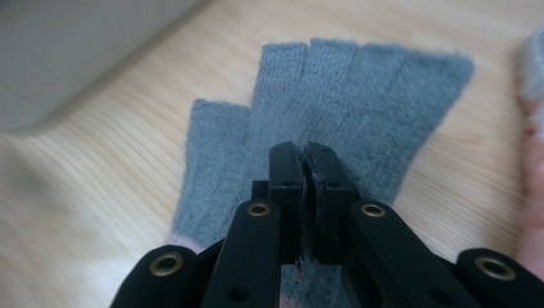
is the grey plastic bin at <77, 44> closer than 8.6 centimetres to the camera Answer: No.
is the spot at pixel <458, 114> closer than 40 centimetres to the camera Answer: Yes.
is the spot at pixel <146, 62> closer than 50 centimetres to the camera Answer: Yes.
is the spot at pixel <286, 172> closer than 16 centimetres to the camera Answer: Yes.
is the spot at pixel <253, 54> closer than 10 centimetres to the camera Answer: No.
is the spot at pixel <127, 26> closer than 40 centimetres to the camera Answer: Yes.
